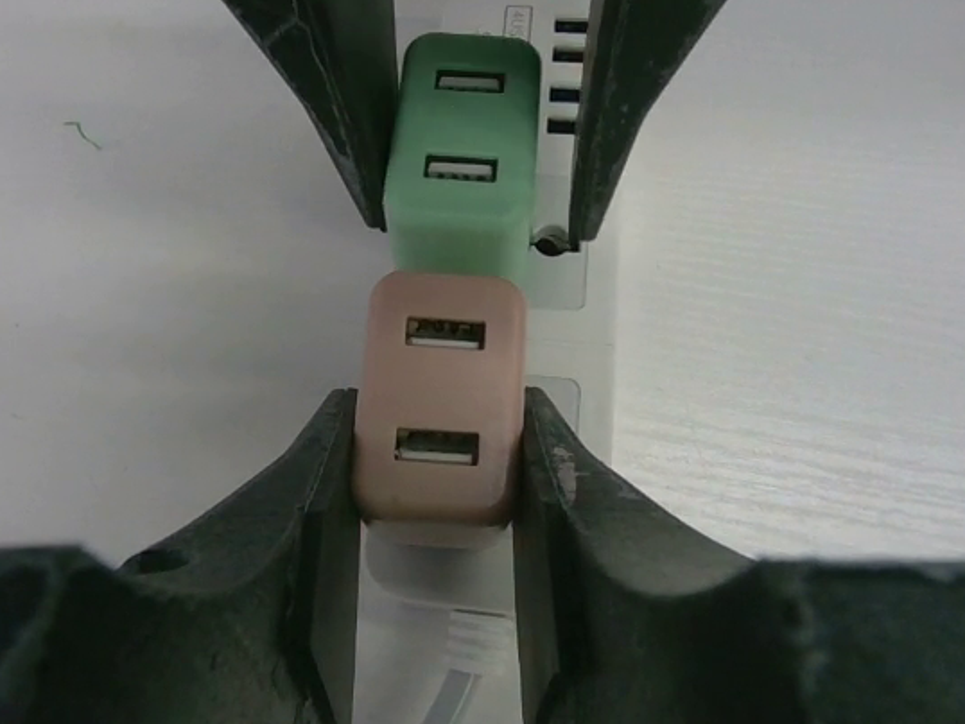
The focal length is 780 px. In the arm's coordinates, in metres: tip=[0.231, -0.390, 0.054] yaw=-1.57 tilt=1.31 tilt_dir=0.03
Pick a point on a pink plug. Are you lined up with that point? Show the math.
Pink plug: pixel (440, 395)
Going straight down, the gripper lands at: (441, 404)
Error right in the image: about 0.003 m
Error up in the image: about -0.008 m
Image right, in the arm's axes = (cos(yaw), sin(yaw)) = (cos(-1.57), sin(-1.57)) = (0.001, -1.000)
Image up, in the arm's axes = (-sin(yaw), cos(yaw)) = (1.000, 0.001)
Move = error right * image right + error up * image up = 0.003 * (0.001, -1.000) + (-0.008) * (1.000, 0.001) = (-0.008, -0.003) m
Goal = tip + move = (0.231, -0.390) + (-0.008, -0.003) = (0.223, -0.393) m
Distance to move = sqrt((-0.008)^2 + (-0.003)^2) = 0.009 m
Lined up (within 0.02 m)? 0.009 < 0.02, so yes
